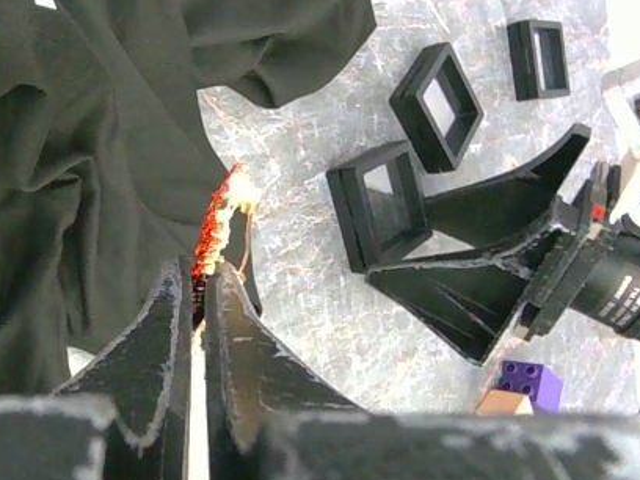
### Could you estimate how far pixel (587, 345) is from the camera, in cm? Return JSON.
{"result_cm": 72.1}

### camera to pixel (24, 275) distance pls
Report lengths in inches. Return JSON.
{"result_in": 9.0}

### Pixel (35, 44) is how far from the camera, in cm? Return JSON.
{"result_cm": 16.2}

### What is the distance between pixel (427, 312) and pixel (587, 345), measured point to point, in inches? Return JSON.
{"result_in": 14.9}

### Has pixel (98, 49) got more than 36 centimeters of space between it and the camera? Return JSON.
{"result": false}

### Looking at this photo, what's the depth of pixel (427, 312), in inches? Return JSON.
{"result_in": 16.0}

